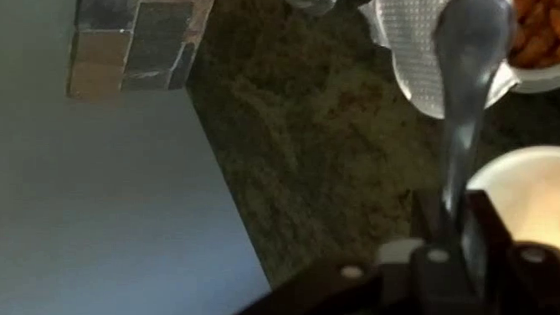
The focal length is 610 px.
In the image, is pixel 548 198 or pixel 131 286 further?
pixel 131 286

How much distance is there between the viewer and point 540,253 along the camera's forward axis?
124 millimetres

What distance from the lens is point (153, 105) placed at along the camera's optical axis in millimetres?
665

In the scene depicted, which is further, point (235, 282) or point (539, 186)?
point (235, 282)

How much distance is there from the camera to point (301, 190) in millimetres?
484

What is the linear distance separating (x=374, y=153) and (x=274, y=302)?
29.4 centimetres

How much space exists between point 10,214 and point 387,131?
56.4cm

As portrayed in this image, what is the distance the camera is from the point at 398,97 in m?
0.365

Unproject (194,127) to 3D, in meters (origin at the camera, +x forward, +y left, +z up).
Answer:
(0.730, 0.098, 0.034)

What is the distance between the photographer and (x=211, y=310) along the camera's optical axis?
4.979ft

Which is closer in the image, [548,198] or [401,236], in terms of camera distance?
[548,198]

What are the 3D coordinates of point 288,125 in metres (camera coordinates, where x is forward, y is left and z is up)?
(0.485, -0.007, 0.025)

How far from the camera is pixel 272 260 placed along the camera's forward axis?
1.796 ft

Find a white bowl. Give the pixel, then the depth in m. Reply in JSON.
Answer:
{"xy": [536, 192], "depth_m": 0.239}

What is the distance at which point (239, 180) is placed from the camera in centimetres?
57.7

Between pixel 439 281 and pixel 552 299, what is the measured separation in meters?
0.021

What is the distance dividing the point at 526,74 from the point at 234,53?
36.1 cm

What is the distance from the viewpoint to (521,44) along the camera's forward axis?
0.224 metres
